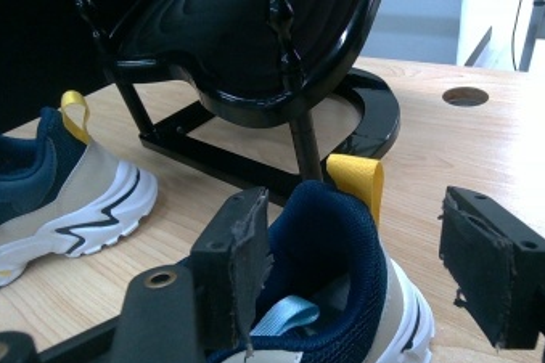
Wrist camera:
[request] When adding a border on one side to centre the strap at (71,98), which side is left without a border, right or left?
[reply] Right
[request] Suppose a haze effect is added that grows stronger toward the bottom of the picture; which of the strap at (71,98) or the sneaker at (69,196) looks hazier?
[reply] The sneaker
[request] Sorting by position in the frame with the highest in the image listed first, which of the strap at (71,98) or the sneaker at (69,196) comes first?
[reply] The strap
